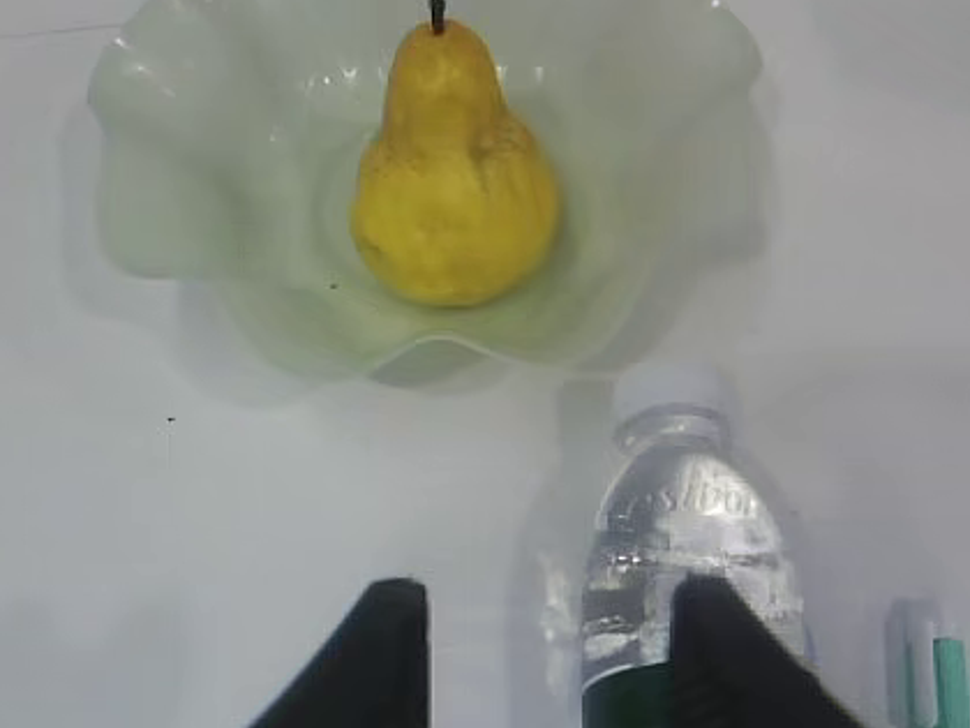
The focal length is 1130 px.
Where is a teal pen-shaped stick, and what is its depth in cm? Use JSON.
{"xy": [931, 699], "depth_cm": 30.9}
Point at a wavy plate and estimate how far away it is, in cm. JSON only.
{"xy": [204, 100], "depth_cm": 39.7}
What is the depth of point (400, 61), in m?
0.34
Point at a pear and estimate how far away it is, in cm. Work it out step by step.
Location: (451, 195)
Edges: (387, 82), (503, 295)
Apparent size = √((503 - 387)² + (295 - 82)²) = 243 px
True size ≈ 7.4 cm
Depth = focal length × true size / apparent size = 1130 × 7.4 / 243 = 34.4 cm
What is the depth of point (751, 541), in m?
0.30
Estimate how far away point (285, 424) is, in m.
0.37
